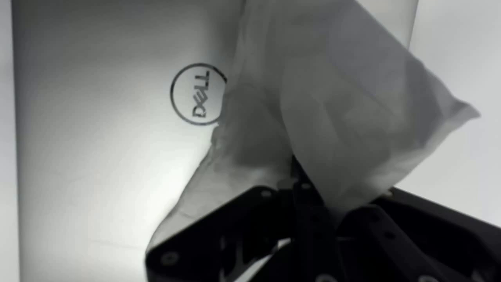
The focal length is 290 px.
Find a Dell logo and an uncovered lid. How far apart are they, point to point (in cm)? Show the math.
Dell logo: at (199, 93), depth ≈ 17.6 cm
Uncovered lid: at (98, 157), depth ≈ 18.7 cm
Gap across the image ≈ 7.8 cm
Depth gap = 18.7 - 17.6 = 1.1 cm
Total distance = sqrt(gap across the image^2 + depth gap^2) = sqrt(7.8^2 + 1.1^2) = 7.9 cm
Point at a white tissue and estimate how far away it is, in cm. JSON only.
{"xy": [352, 109], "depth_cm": 11.9}
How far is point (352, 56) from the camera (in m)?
0.126
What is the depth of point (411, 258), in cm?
7.6
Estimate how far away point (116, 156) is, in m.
0.186
